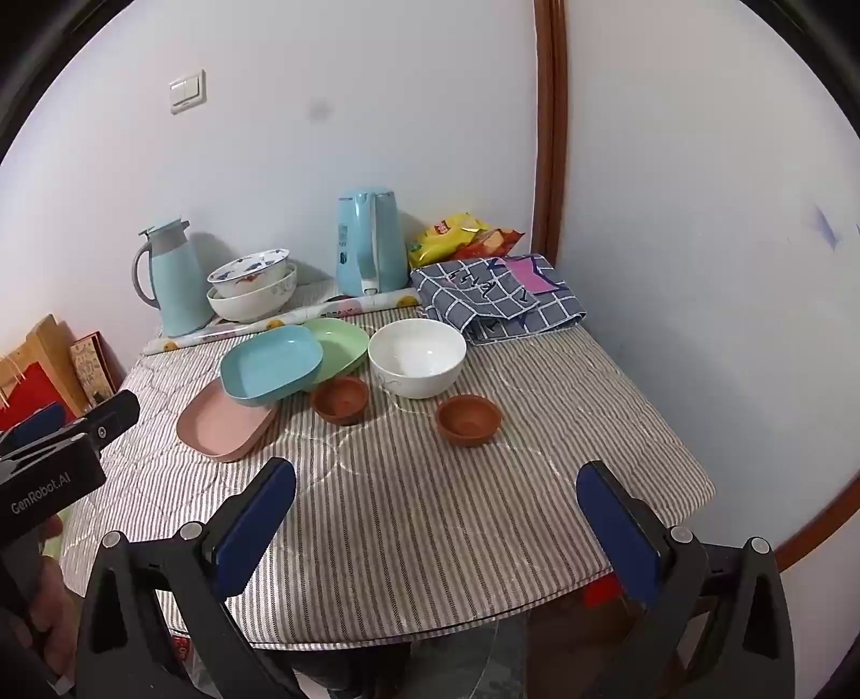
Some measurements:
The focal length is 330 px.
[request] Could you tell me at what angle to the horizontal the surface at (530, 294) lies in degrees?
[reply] 24
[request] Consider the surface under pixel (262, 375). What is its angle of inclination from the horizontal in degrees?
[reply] 5
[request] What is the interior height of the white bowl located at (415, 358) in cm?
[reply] 4.8
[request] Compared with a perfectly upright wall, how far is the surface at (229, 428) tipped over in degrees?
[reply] 84
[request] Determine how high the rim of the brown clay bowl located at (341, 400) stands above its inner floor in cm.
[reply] 1.9
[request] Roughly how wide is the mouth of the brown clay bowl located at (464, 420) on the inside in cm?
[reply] 6.3
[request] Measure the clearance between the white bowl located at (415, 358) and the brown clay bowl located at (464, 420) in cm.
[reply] 1.1
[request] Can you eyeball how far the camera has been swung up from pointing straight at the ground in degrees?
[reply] 53
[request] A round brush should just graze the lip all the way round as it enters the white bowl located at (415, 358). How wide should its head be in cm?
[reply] 11.6
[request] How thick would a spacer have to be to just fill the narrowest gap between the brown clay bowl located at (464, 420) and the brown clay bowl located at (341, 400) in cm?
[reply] 8.3
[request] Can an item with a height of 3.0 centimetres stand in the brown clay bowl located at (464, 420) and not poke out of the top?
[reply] no
